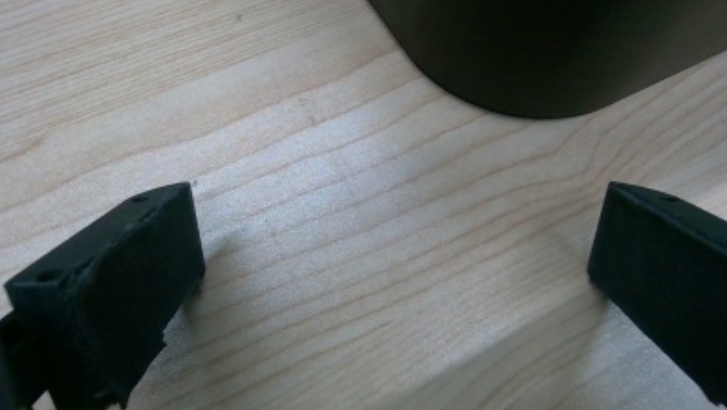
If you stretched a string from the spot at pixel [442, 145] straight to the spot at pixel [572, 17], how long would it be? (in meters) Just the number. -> 0.042
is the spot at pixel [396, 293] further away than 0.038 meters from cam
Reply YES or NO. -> YES
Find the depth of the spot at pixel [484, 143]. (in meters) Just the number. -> 0.108
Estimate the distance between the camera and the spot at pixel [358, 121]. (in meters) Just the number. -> 0.111
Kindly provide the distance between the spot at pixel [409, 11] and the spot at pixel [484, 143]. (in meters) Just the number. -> 0.041
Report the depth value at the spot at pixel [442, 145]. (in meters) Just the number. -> 0.108
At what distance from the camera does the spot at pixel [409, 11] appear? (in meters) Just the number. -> 0.106
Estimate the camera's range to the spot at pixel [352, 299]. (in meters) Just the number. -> 0.092
